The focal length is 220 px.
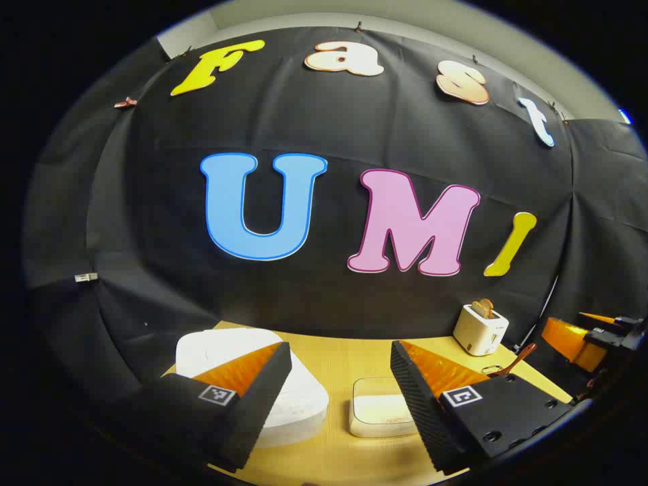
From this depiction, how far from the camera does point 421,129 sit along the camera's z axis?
0.453 meters

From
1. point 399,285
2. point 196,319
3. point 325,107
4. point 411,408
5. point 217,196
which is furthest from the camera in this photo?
point 196,319

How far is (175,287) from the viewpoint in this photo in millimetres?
610

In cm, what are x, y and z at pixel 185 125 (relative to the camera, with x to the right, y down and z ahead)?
(-42.2, -39.7, 45.6)

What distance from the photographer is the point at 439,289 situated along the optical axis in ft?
1.980

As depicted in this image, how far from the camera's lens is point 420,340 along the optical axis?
0.687 meters

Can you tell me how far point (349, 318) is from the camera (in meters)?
0.646

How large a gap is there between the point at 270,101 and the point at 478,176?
2.043ft

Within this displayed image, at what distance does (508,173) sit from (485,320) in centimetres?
55.8

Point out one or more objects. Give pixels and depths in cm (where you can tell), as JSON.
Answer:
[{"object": "white toaster", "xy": [480, 327], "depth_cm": 53.4}, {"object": "table", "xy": [343, 358], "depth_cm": 60.2}, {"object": "white rice cooker", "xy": [299, 405], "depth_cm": 22.8}, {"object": "wooden spoon", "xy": [520, 357]}]

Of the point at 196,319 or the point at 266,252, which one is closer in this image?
the point at 266,252

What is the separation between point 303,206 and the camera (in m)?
0.522

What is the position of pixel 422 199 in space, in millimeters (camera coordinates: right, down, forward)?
(251, -129, 502)

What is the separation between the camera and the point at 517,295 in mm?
577

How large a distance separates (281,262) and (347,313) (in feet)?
0.899

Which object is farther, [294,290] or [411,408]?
[294,290]

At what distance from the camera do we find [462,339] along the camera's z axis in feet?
2.023

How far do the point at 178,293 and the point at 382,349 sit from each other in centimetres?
75.2
